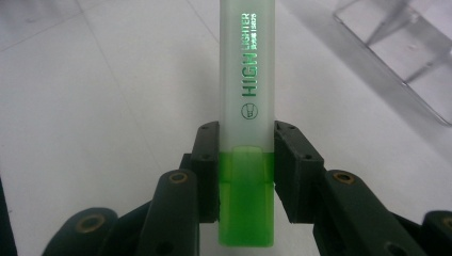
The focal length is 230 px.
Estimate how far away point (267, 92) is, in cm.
8.7
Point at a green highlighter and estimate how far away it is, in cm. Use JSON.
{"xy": [246, 17], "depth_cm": 8.8}
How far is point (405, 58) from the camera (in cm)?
17.9
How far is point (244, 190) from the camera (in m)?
0.083
